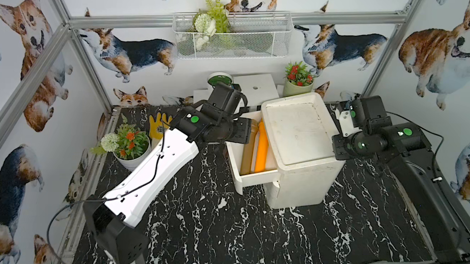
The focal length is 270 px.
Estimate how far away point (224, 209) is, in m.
0.924
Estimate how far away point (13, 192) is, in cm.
69.5
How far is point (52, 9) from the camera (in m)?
0.878
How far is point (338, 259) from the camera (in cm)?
81.9
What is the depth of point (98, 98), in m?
1.173
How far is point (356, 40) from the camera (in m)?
1.040
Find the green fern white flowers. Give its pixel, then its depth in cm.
(214, 18), 82.6 cm
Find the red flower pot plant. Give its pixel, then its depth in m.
(298, 78), 0.947 m
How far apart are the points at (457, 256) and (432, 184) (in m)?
0.109
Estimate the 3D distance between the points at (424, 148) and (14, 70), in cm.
98.0
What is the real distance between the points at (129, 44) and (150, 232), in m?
0.692
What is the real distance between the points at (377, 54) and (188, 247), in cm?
102.9
